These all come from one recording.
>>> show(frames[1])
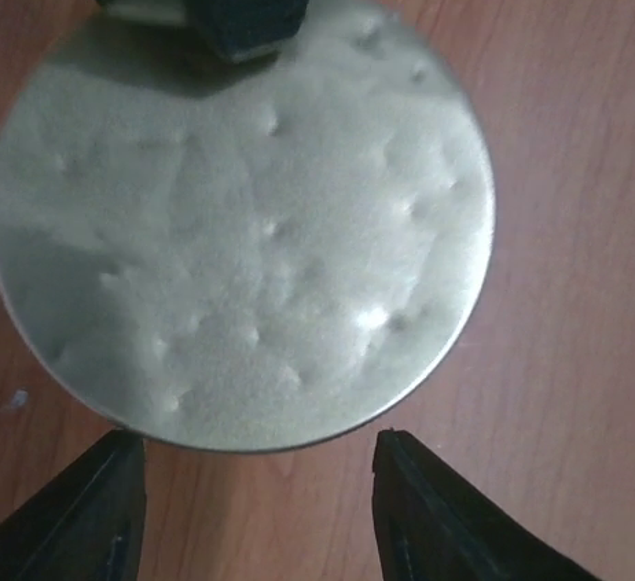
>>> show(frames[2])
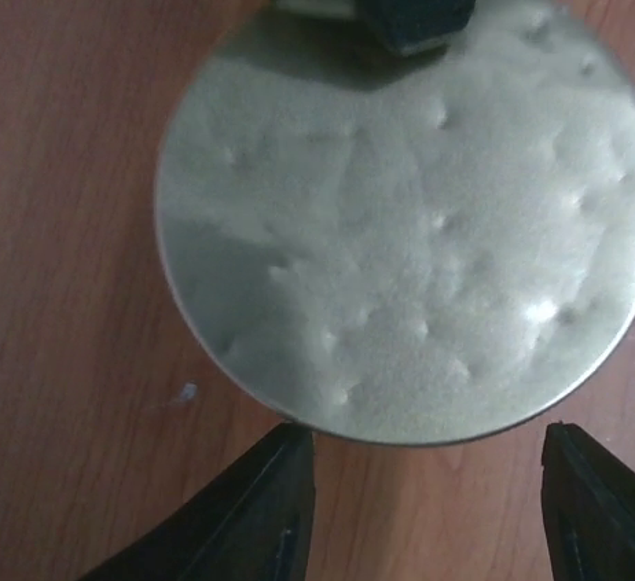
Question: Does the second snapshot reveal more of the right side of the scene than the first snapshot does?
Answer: no

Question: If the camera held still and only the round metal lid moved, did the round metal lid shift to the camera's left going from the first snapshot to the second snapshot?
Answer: no

